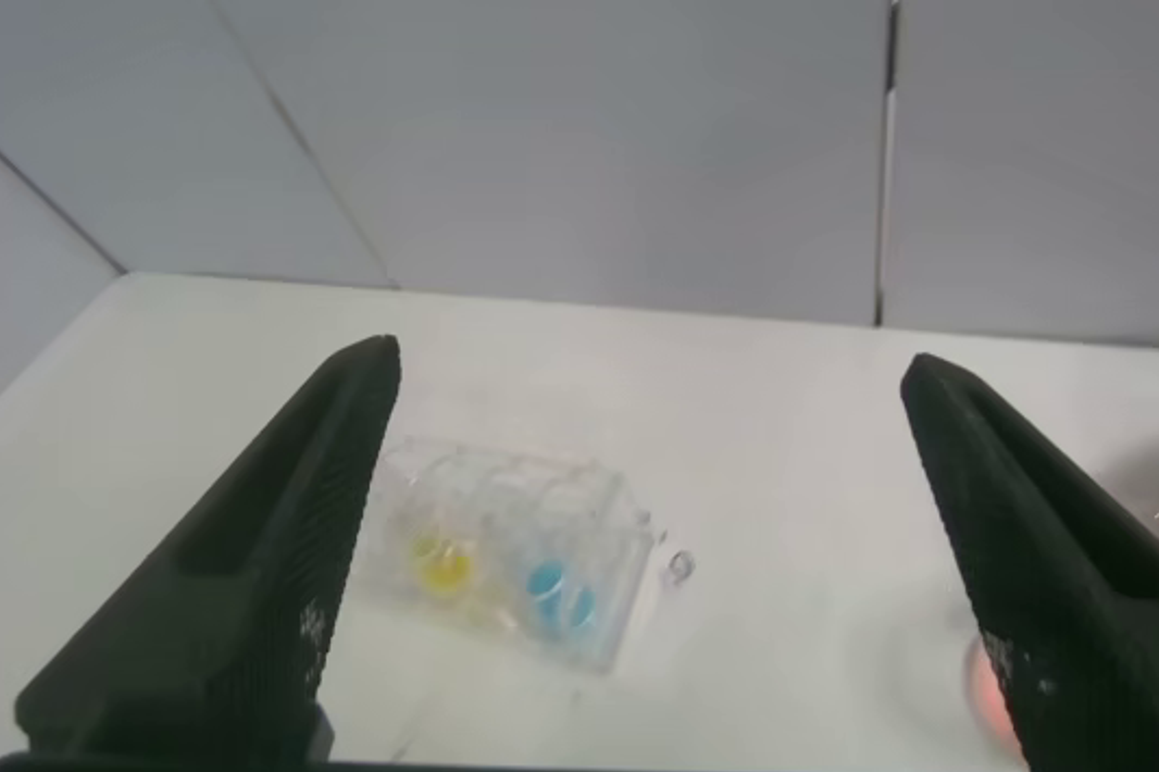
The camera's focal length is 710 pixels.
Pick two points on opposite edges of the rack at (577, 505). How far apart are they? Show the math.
Real size ≈ 11.7 cm
Opposite edges: (475, 627), (536, 455)
Apparent size = sqrt((536 - 475)^2 + (627 - 455)^2) = 182 px
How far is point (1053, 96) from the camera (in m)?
0.315
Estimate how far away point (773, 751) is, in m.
0.330
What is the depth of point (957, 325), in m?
0.441
